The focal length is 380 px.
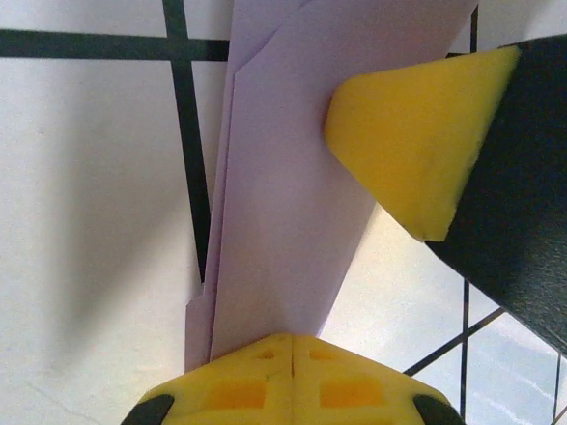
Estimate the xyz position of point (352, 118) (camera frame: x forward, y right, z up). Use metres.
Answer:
(0.081, 0.015, 0.020)

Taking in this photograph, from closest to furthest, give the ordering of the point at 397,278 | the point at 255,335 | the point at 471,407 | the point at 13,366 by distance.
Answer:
the point at 13,366, the point at 255,335, the point at 397,278, the point at 471,407

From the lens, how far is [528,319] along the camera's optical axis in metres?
0.06

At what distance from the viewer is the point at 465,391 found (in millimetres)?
155

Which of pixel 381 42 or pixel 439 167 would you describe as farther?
pixel 381 42

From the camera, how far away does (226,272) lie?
0.08 m

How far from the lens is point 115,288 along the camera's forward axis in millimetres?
69

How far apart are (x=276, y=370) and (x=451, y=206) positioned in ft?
0.14

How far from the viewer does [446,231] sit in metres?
0.07

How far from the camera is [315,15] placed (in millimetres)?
83

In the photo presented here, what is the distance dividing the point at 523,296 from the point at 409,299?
0.206 ft

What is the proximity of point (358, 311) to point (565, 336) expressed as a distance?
55 mm

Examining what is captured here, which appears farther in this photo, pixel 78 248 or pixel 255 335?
pixel 255 335

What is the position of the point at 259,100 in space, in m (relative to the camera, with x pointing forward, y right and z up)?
(0.079, -0.005, 0.023)

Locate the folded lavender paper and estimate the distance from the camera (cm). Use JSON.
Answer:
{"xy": [283, 212], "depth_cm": 8.8}

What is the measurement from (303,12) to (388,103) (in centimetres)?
2.8

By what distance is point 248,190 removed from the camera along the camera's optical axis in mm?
81

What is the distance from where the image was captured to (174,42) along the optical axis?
2.71 inches
